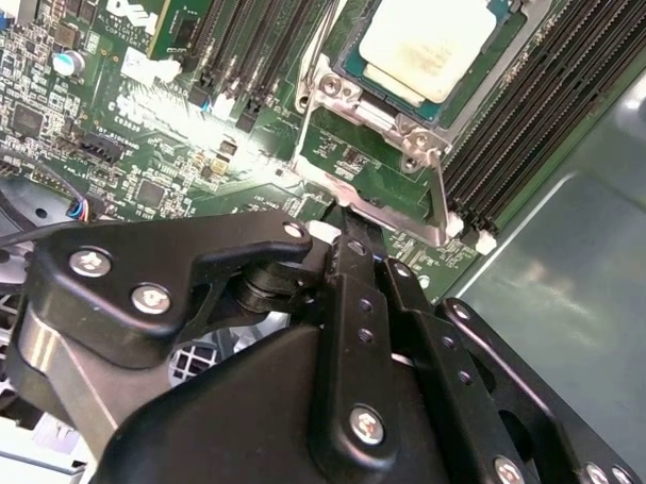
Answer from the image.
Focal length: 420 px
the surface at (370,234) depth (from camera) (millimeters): 149
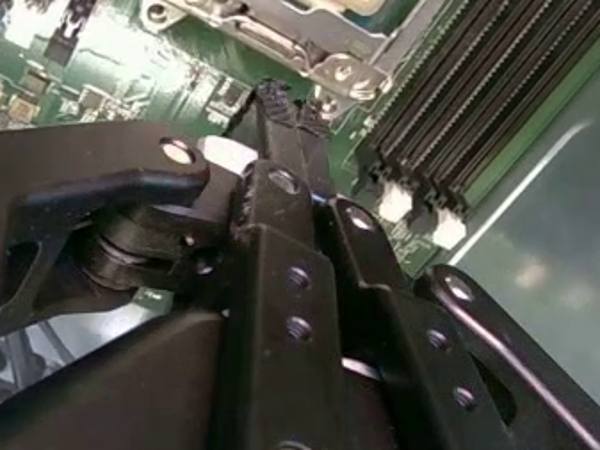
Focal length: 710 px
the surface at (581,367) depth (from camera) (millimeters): 180
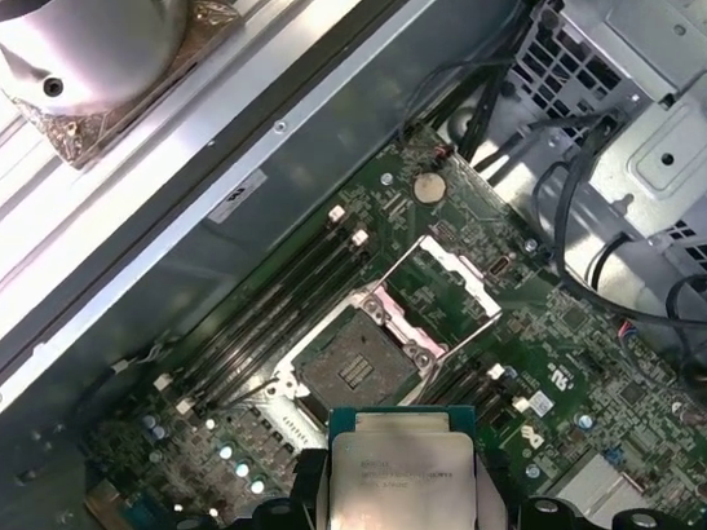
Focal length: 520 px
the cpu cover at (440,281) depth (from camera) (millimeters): 324
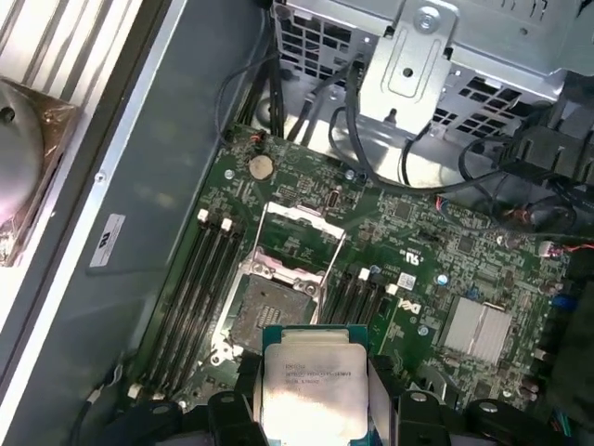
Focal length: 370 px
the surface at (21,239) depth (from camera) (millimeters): 328
